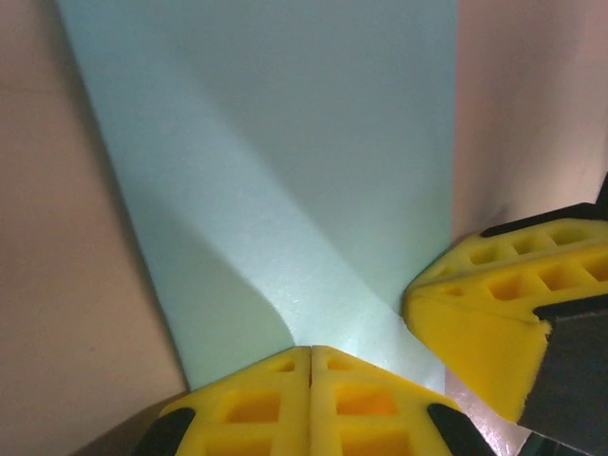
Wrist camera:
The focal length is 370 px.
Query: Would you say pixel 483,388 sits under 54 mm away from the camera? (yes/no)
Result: No.
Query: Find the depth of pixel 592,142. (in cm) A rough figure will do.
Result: 24 cm.
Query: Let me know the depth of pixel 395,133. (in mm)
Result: 97 mm.
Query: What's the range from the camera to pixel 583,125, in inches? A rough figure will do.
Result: 9 in.
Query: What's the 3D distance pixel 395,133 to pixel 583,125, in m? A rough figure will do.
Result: 0.19 m.
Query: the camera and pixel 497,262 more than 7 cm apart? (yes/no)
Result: Yes.
